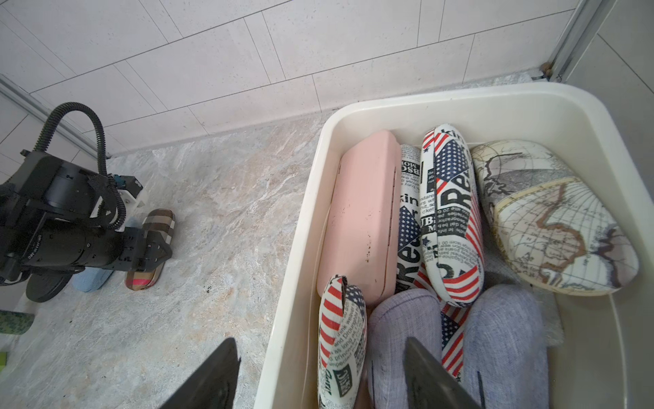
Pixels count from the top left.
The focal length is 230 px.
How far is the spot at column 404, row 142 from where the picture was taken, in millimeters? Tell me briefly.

It's about 273 mm away.

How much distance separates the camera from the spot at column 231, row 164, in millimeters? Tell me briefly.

Somewhere near 556 mm.

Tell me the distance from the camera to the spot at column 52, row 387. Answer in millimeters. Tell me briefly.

About 408 mm.

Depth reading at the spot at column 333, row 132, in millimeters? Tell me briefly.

It's roughly 253 mm from the lens.

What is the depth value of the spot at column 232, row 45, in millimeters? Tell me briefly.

About 458 mm from the camera.

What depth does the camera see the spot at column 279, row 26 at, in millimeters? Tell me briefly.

Looks like 429 mm.

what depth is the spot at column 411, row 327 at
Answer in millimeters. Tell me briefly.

About 158 mm.

